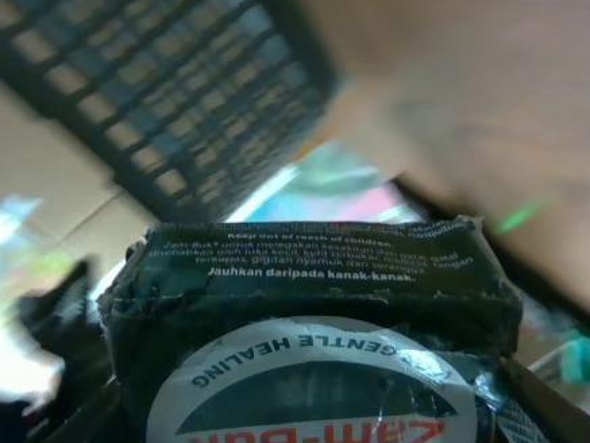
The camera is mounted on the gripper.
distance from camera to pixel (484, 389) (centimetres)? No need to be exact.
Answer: ~7 centimetres
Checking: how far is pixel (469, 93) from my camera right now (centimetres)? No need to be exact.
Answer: ~30 centimetres
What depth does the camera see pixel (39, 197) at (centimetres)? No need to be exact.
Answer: ~85 centimetres
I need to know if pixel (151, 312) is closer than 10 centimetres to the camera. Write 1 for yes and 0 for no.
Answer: 1
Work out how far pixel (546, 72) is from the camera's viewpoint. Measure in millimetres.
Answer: ~218 millimetres
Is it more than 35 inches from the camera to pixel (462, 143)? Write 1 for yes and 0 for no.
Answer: 0
